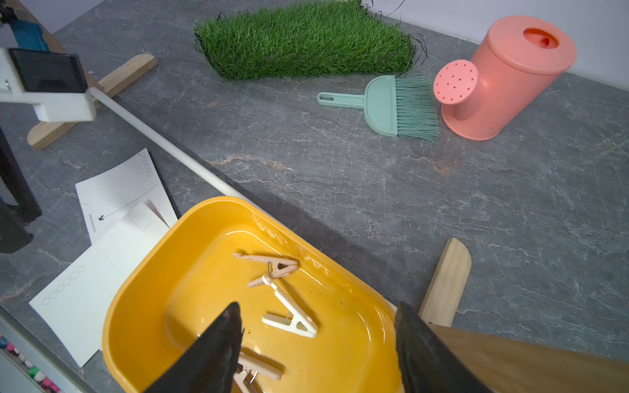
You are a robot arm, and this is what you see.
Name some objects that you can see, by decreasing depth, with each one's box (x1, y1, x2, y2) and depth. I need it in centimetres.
- artificial grass mat: [194, 0, 416, 80]; 37.2 cm
- green hand brush: [317, 75, 439, 143]; 36.0 cm
- white paper card: [76, 148, 177, 244]; 30.4 cm
- clothespin: [233, 253, 298, 288]; 26.2 cm
- yellow plastic basin: [103, 197, 401, 393]; 26.0 cm
- white paper card: [29, 203, 169, 367]; 25.2 cm
- pink watering can: [433, 16, 577, 141]; 24.3 cm
- clothespin: [262, 274, 318, 338]; 23.9 cm
- clothespin: [233, 352, 281, 393]; 21.7 cm

